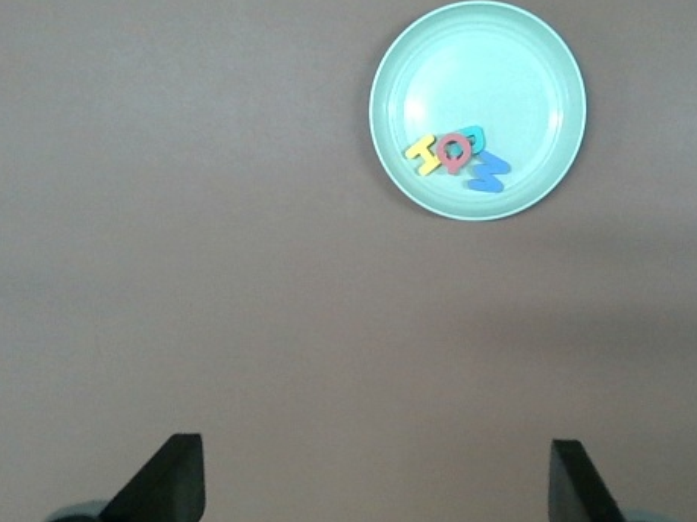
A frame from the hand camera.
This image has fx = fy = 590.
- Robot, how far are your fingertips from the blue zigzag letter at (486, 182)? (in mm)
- 432 mm
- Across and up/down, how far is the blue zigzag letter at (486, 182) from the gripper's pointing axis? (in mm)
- 79 mm to the right / 88 mm up
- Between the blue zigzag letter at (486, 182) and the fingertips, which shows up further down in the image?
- the fingertips
